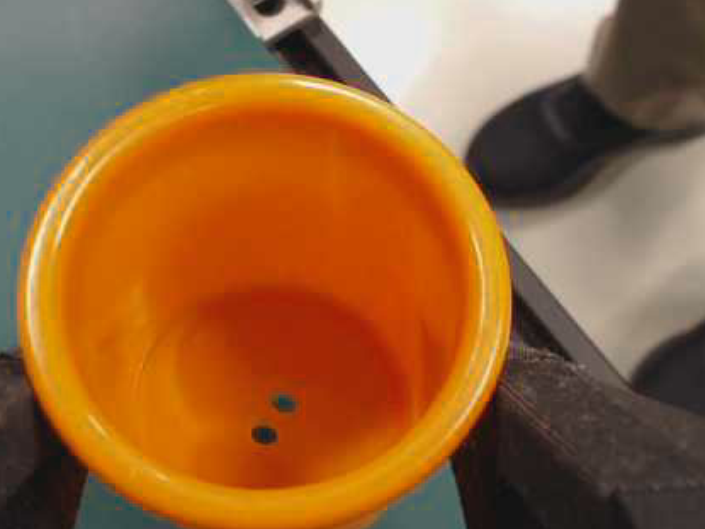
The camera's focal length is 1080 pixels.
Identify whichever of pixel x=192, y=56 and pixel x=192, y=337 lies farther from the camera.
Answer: Pixel x=192, y=56.
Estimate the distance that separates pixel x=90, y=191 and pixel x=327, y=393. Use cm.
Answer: 5.3 centimetres.
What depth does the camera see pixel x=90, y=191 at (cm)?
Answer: 12.8 centimetres.
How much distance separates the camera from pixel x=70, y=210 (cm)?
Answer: 12.5 centimetres.
